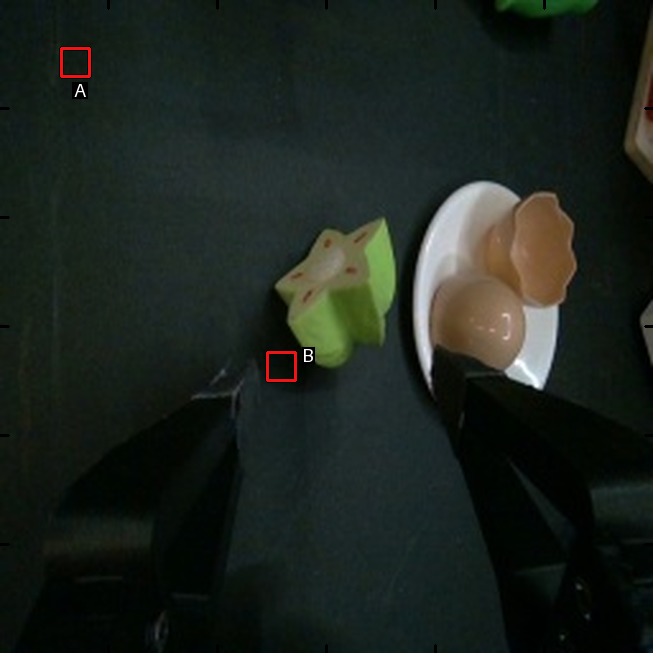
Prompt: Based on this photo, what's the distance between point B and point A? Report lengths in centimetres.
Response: 11.1 cm.

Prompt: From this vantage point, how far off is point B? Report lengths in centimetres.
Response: 16.7 cm.

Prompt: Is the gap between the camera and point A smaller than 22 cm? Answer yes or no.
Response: Yes.

